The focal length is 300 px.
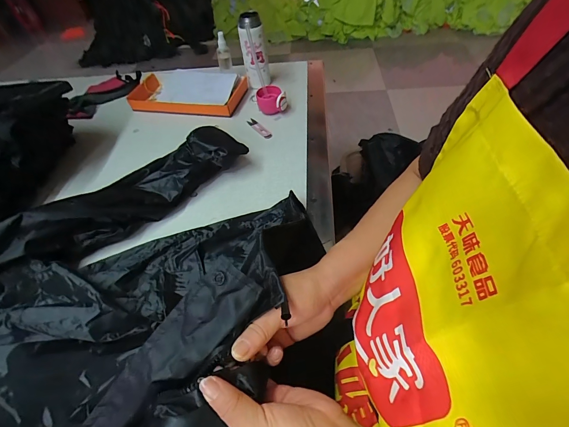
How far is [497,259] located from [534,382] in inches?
2.43

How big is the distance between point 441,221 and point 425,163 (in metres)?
0.145

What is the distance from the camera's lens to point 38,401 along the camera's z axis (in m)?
0.387

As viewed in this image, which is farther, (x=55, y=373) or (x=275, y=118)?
(x=275, y=118)

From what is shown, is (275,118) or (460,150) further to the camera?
(275,118)

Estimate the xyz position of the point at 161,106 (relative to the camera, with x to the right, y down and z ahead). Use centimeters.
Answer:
(-34.1, -29.4, 83.9)

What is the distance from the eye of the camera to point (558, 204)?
0.510 ft

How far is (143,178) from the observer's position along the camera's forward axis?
2.017 feet

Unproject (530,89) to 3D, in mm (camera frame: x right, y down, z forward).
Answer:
(151, -77, 187)

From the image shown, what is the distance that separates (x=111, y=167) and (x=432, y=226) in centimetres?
81.4

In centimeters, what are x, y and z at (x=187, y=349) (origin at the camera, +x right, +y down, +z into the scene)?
(-8.3, 11.7, 26.0)

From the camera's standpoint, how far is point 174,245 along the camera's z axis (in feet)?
1.782

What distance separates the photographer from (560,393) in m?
0.123

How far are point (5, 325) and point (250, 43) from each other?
0.779 metres

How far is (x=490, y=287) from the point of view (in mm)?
164

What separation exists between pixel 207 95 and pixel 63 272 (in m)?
0.671

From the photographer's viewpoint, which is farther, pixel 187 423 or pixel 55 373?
pixel 55 373

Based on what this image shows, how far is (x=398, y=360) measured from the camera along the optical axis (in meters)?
0.205

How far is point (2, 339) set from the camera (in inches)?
17.17

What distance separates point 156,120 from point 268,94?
337 millimetres

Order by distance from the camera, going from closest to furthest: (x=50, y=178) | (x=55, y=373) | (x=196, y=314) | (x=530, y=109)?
(x=530, y=109) < (x=196, y=314) < (x=55, y=373) < (x=50, y=178)

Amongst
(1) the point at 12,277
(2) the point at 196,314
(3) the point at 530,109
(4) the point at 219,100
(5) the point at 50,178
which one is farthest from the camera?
(4) the point at 219,100

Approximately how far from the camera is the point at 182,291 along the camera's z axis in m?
0.488
